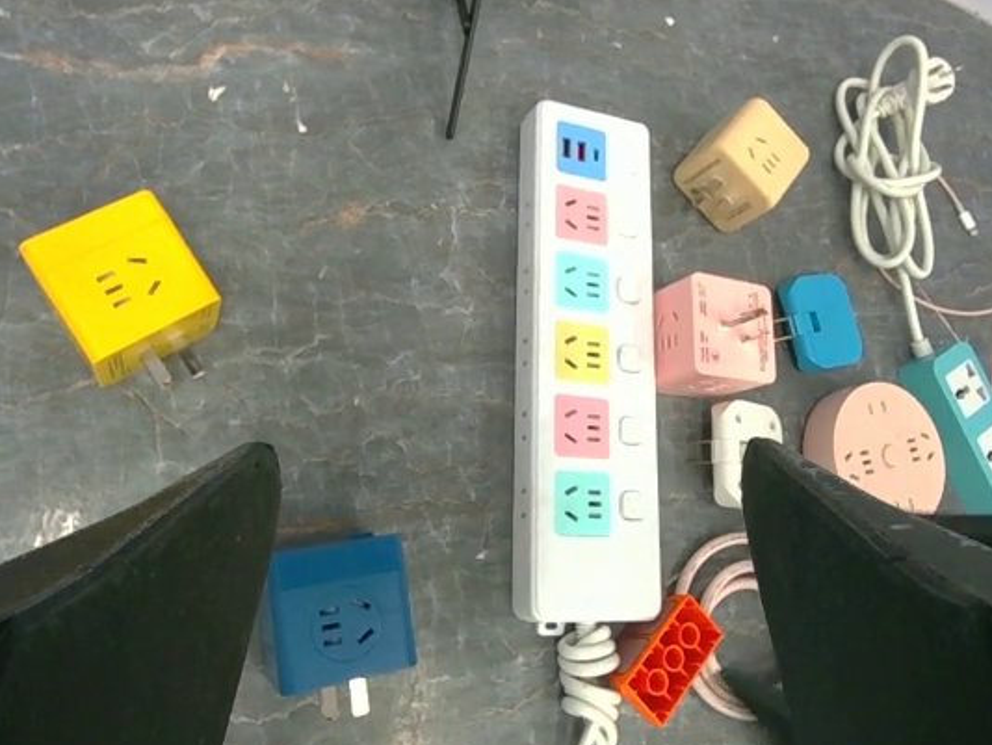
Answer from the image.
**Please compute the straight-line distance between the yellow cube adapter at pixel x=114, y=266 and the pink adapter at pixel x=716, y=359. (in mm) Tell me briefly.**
About 305 mm.

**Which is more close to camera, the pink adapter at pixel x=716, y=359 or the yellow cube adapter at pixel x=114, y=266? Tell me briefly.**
The yellow cube adapter is closest.

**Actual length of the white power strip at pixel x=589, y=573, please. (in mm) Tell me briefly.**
About 297 mm.

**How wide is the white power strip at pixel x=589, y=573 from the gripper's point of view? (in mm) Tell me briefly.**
I'd say 81 mm.

